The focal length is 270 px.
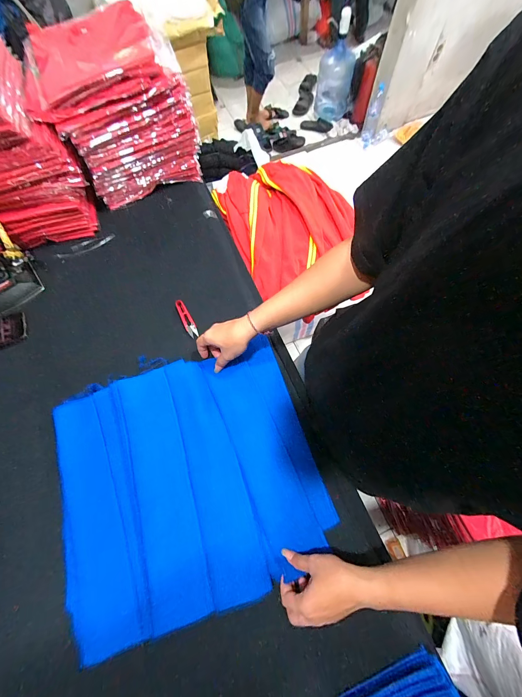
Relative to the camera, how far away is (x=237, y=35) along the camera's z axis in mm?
1844

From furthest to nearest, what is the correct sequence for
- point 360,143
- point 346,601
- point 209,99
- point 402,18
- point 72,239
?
1. point 360,143
2. point 402,18
3. point 209,99
4. point 72,239
5. point 346,601

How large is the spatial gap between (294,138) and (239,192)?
157.1cm

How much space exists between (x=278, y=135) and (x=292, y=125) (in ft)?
0.544

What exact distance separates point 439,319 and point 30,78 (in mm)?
1030

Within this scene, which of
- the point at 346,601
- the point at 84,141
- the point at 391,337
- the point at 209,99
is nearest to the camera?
the point at 346,601

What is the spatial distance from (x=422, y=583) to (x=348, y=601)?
0.101 m

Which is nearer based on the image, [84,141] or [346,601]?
[346,601]

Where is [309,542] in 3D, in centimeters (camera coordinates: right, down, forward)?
(8.3, 33.3, 46.0)

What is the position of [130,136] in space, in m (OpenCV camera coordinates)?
(-0.313, -0.504, 0.660)

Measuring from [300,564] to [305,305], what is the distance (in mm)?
415

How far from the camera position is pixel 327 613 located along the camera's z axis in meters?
0.368

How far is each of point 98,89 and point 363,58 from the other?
2257 mm

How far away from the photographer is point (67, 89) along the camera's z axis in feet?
1.919

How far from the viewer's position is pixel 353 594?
359mm

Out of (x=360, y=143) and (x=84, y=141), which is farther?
(x=360, y=143)

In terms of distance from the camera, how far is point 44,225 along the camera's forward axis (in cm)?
69.4

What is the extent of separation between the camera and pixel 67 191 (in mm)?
670

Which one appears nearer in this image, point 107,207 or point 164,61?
point 164,61

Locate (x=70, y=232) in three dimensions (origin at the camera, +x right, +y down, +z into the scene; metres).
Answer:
(-0.509, -0.308, 0.727)

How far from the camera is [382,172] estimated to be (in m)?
0.391

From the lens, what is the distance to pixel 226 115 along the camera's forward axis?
7.444 ft

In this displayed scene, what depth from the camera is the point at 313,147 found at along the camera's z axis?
2.123 meters
